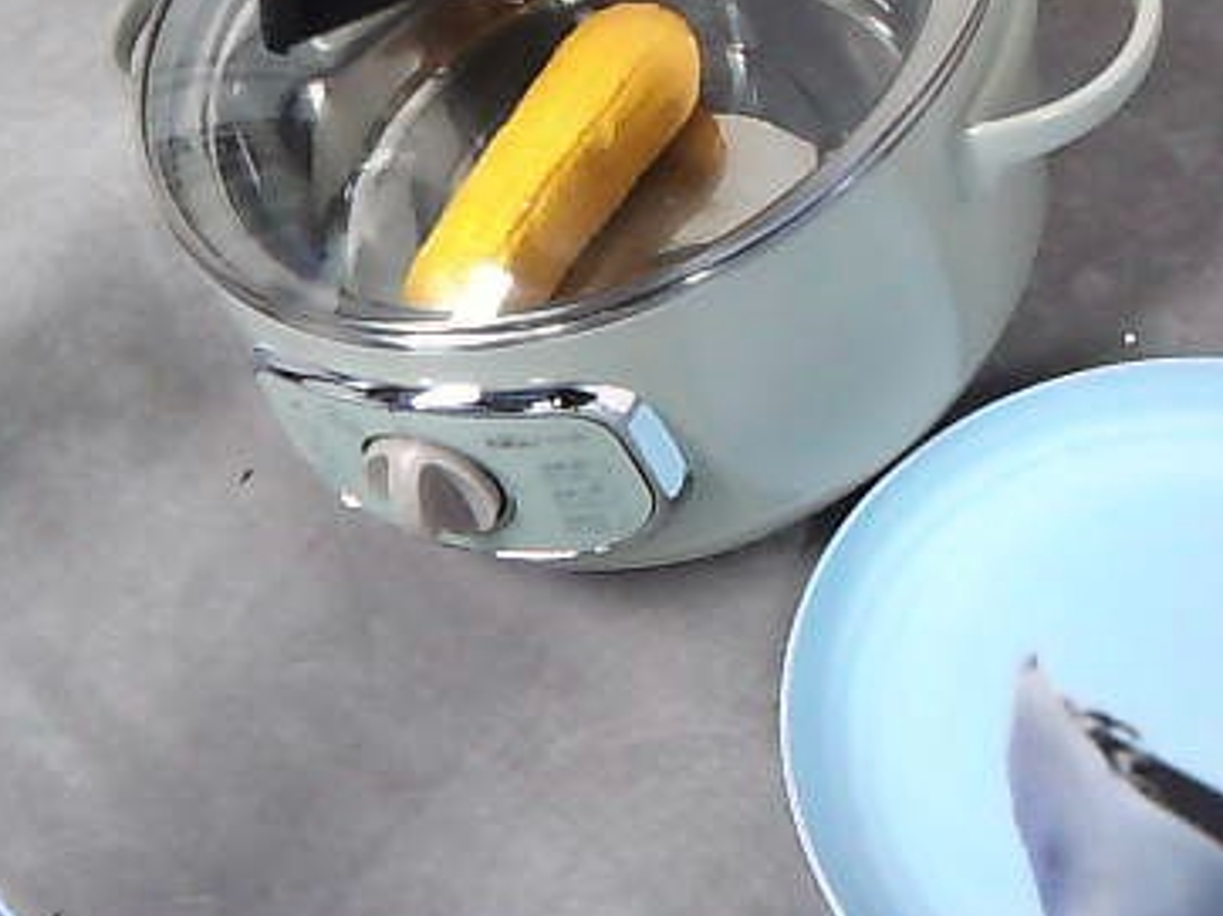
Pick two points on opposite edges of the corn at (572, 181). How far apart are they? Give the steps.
Physical size: about 4.1 cm
Opposite edges: (501, 128), (612, 211)
Size in the image = sqrt((612 - 501)^2 + (211 - 128)^2) = 139 px
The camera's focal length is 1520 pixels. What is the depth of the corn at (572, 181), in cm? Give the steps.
Distance from the camera = focal length * physical size / size in the image = 1520 * 4.1 / 139 = 44.8 cm
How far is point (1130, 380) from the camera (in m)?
0.415
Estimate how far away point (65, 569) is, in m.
0.535
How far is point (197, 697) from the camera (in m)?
0.489
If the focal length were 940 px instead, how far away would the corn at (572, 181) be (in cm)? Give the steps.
Distance from the camera = focal length * physical size / size in the image = 940 * 4.1 / 139 = 27.7 cm
